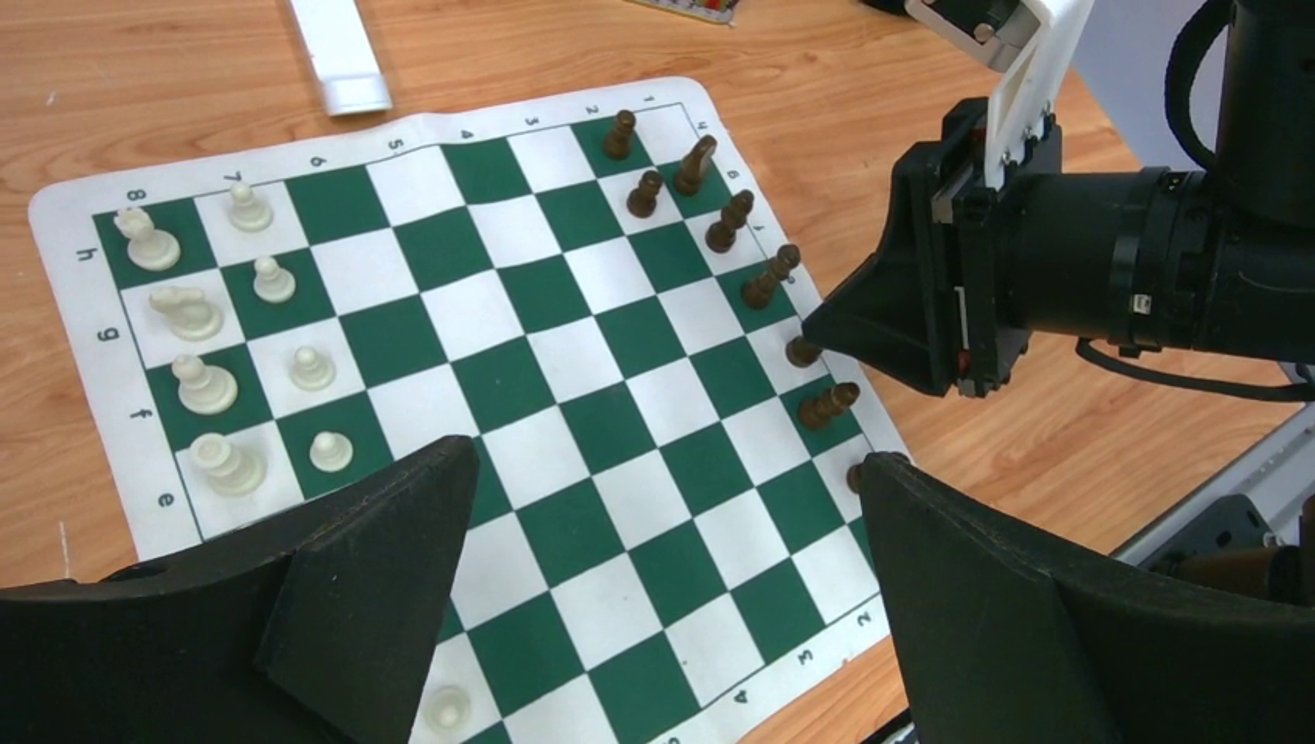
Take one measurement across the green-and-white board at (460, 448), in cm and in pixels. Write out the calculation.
Real span ≈ 34.0 cm
Endpoints: (125, 512), (861, 373)
Span in the image = sqrt((861 - 125)^2 + (512 - 373)^2) = 749 px
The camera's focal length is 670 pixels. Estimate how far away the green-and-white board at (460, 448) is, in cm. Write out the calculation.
Depth = focal length * real span / span in the image = 670 * 34.0 / 749 = 30.4 cm
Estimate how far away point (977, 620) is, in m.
0.091
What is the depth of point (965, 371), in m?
0.259
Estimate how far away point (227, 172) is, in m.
0.303
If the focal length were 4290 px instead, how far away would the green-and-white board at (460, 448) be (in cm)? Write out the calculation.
Depth = focal length * real span / span in the image = 4290 * 34.0 / 749 = 194.7 cm
